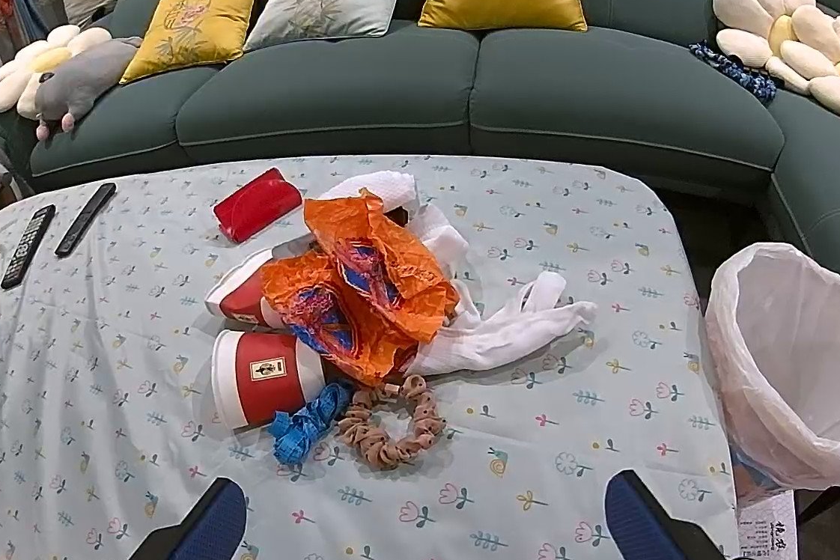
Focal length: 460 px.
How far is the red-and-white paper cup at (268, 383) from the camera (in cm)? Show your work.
True span ≈ 6.9 cm
Opposite edges: (268, 332), (268, 421)
Span in pixels = 421 − 332 = 89 px
Depth = focal length × true span ÷ span in pixels = 460 × 6.9 ÷ 89 = 35.7 cm
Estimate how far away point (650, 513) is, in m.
0.09
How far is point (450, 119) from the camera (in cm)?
84.0
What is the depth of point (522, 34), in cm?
91.2
